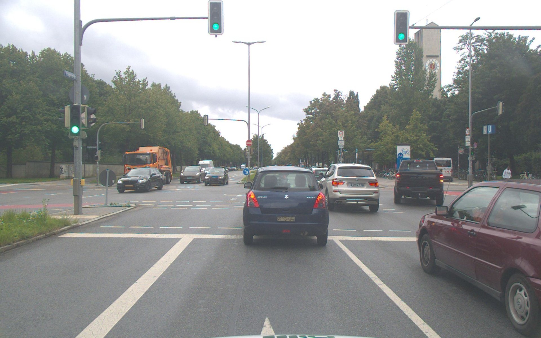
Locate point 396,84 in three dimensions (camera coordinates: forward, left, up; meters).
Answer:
(74.37, -19.92, 12.75)

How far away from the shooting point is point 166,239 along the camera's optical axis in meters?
9.29

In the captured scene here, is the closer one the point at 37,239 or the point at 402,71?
the point at 37,239

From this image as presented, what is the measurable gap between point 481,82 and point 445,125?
1029 centimetres

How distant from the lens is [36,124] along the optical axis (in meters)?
48.9

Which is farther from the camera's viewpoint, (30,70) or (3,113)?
(30,70)

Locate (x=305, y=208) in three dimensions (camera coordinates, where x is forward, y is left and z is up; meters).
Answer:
(8.27, -0.55, -0.73)

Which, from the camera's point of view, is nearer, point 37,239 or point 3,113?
point 37,239

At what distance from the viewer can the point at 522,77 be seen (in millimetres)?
48079

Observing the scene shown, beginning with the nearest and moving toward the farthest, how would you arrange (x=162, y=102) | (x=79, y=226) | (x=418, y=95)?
(x=79, y=226) → (x=162, y=102) → (x=418, y=95)

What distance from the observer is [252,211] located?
8.30 meters

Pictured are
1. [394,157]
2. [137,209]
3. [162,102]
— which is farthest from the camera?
[162,102]

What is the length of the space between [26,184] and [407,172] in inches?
1498

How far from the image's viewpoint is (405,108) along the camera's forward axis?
2838 inches

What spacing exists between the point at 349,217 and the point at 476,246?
9180 mm

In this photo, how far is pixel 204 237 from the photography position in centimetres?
966

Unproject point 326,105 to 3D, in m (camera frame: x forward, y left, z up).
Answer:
(64.25, -7.36, 8.20)

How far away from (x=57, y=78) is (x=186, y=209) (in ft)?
145

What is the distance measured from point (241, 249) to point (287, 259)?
1.02 metres

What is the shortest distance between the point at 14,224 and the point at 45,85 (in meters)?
54.8

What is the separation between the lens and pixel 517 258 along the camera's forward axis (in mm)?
4498

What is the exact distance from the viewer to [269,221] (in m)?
8.15

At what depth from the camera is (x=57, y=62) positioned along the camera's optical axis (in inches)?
2045
